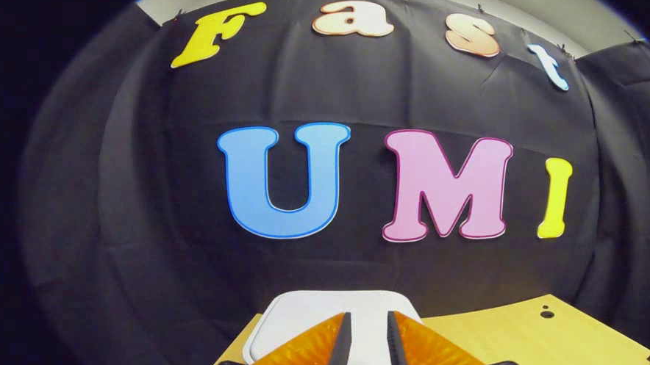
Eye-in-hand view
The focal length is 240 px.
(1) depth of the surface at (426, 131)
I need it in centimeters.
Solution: The depth of the surface at (426, 131) is 53.9 centimeters.
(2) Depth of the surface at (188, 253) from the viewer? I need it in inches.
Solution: From the viewpoint of this photo, the surface at (188, 253) is 24.3 inches away.
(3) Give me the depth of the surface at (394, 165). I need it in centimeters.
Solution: The distance between the lens and the surface at (394, 165) is 55.5 centimeters.
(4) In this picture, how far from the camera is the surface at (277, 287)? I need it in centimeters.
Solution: The surface at (277, 287) appears at a camera distance of 60.6 centimeters.
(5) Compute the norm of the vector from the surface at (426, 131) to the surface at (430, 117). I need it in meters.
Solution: The actual distance between the surface at (426, 131) and the surface at (430, 117) is close to 0.050 meters.
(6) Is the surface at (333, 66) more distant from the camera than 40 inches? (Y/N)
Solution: N
